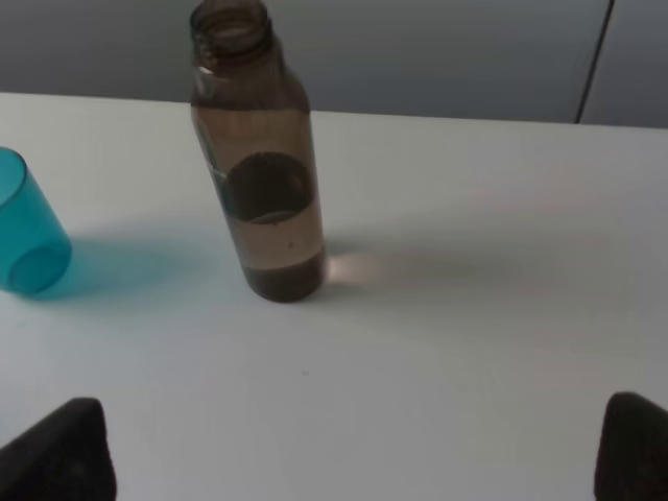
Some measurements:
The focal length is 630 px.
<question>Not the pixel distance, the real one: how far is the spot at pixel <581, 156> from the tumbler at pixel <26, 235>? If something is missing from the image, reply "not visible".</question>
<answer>43 cm</answer>
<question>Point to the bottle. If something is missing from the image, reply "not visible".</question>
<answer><262, 177></answer>
